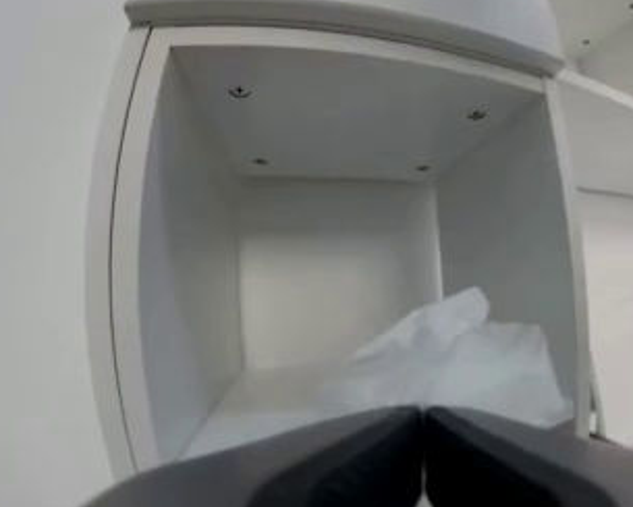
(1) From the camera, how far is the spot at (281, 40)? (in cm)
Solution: Approximately 16.9 cm.
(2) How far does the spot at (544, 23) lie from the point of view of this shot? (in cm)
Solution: Approximately 16.3 cm.
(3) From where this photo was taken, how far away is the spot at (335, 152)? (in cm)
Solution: Approximately 32.0 cm.
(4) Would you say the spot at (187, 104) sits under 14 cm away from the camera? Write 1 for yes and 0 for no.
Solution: 0
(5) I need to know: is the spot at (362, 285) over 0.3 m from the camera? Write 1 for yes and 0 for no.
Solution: 1
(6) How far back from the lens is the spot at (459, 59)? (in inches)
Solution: Approximately 6.9 in.
